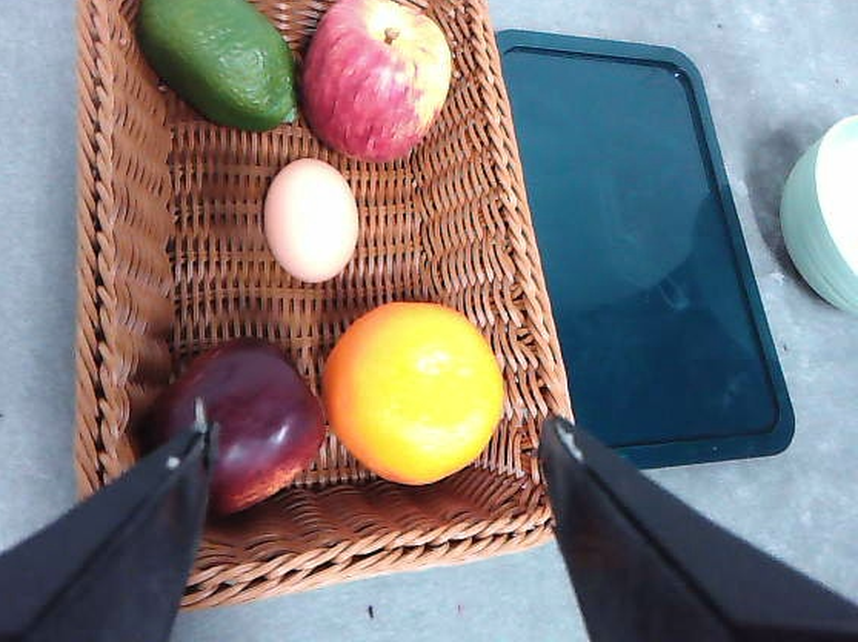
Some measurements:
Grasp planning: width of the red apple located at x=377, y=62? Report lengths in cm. 6.7
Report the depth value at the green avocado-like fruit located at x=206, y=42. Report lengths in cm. 31.1
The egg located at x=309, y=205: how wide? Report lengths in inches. 1.7
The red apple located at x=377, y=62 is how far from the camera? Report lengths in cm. 31.1
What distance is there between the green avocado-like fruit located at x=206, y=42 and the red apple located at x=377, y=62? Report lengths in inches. 3.0
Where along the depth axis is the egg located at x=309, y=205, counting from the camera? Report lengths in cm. 31.5
